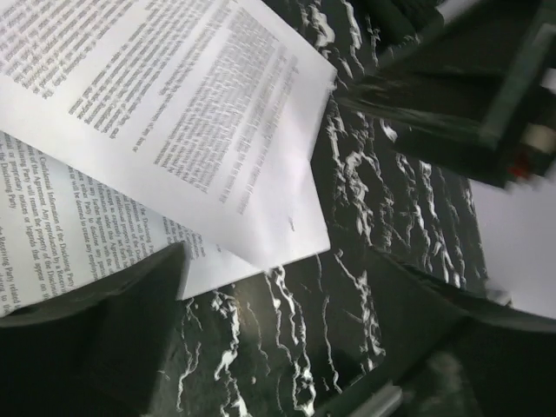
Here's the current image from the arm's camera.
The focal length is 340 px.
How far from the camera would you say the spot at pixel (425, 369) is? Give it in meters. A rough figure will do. approximately 0.09 m
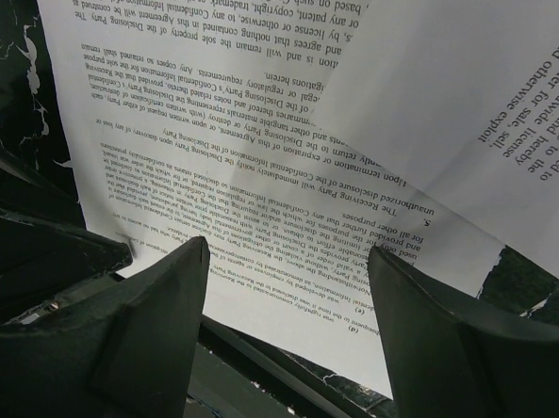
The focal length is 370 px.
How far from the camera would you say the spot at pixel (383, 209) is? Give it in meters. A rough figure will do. approximately 0.14 m
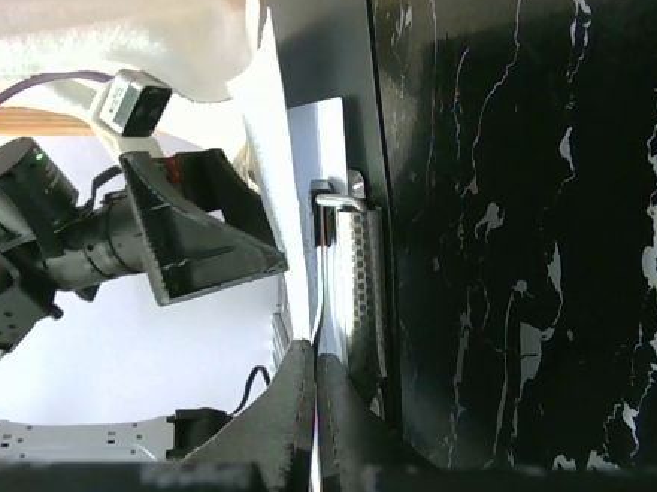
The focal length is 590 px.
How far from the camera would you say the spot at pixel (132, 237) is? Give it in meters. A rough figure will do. approximately 0.42 m
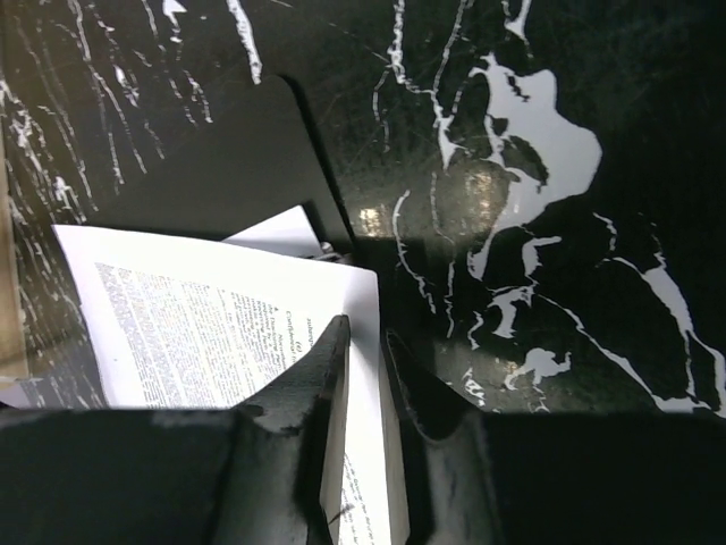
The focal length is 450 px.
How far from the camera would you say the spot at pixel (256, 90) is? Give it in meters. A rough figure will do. approximately 0.16 m
